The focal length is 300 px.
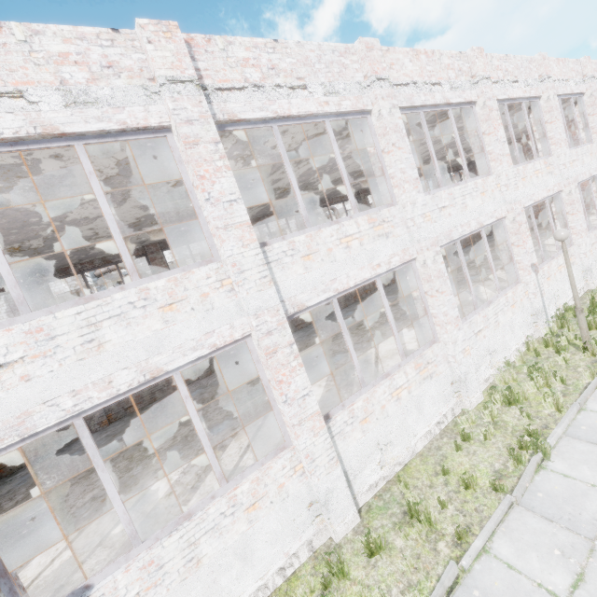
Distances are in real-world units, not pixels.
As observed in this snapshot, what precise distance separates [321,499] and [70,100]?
7.22 meters

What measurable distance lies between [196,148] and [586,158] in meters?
16.3

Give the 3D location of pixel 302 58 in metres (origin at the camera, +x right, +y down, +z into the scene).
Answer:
(0.08, -4.74, 5.89)

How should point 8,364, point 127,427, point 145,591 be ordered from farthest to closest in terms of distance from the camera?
point 127,427
point 145,591
point 8,364

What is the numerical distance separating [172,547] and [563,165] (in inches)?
633

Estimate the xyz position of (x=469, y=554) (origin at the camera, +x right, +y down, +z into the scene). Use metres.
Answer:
(2.50, 3.73, 4.35)

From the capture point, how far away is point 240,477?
4918mm

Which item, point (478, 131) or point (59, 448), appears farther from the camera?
point (59, 448)

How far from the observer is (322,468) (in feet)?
17.4

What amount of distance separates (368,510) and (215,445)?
13.3 ft

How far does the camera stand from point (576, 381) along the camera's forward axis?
7199 mm

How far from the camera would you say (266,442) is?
7074mm

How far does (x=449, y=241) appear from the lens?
25.5 ft

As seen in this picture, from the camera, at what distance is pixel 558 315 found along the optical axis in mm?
10148

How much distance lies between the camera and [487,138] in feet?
29.5

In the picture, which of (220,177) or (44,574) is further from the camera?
(44,574)

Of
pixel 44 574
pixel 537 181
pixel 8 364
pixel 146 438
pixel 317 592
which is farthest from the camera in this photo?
pixel 537 181

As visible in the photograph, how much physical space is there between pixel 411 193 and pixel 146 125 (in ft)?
17.9

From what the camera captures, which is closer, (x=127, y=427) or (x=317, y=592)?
(x=317, y=592)

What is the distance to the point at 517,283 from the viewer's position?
31.2 feet

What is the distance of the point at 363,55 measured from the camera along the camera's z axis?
647 centimetres

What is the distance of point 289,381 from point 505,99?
11485mm

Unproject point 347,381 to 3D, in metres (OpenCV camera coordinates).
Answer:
(1.42, 2.42, 8.66)
